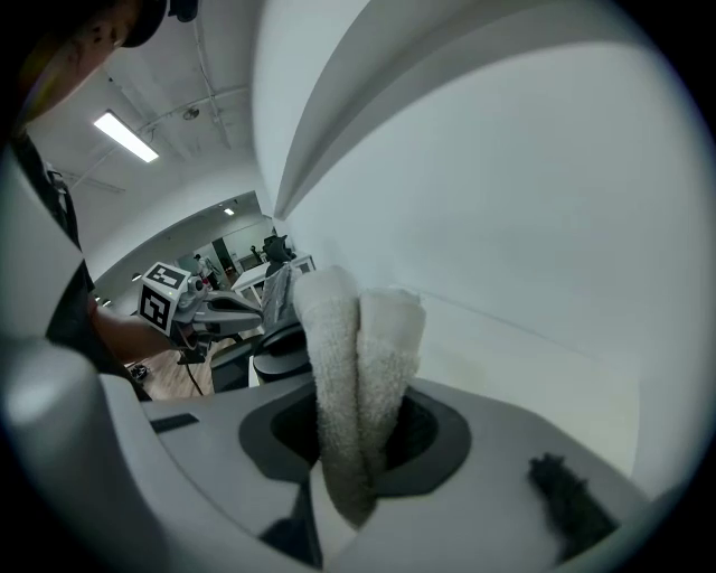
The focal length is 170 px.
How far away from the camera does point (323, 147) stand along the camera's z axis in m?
0.682

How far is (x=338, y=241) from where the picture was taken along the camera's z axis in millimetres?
1043

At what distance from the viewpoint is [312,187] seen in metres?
1.017

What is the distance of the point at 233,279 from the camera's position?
4160mm

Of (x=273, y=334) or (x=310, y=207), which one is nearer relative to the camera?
(x=273, y=334)

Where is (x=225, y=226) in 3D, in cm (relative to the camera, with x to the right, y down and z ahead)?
(-387.7, -167.7, 408.5)

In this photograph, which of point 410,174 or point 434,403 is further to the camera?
point 410,174

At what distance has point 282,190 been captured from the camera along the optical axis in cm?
130.8

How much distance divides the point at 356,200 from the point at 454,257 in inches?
18.57

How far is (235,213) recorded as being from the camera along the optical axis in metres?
4.061

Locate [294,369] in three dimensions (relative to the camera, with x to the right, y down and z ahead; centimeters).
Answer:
(-5.3, 7.3, 13.0)

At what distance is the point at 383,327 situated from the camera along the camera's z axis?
7.6 centimetres

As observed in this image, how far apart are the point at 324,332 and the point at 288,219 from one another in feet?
8.533

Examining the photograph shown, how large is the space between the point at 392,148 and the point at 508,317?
53.7cm

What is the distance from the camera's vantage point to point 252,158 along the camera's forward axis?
2.249m

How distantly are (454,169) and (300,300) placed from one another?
40.3 centimetres

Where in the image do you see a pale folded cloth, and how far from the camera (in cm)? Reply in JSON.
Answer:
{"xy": [358, 357], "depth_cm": 7.5}

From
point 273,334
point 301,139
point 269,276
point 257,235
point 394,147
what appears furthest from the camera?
point 257,235
